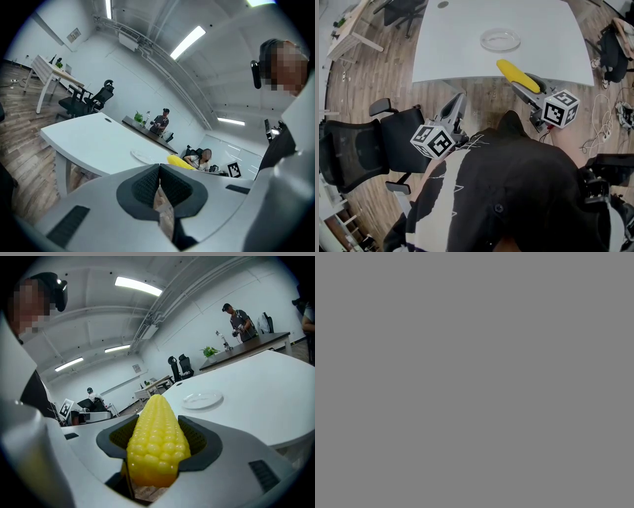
Looking at the spot at (197, 319) and the spot at (104, 387), the one further back is the spot at (104, 387).
The plate at (202, 400) and the spot at (197, 374) differ in depth, and the closer of them is the plate at (202, 400).
By my estimate, the spot at (192, 351) is 2.66 m from the camera.
The distance from the camera to the spot at (207, 392) is 0.30 m.
The camera depth at the spot at (173, 366) is 1.46 m.
Seen from the camera, the spot at (182, 414) lies at a depth of 0.27 m.
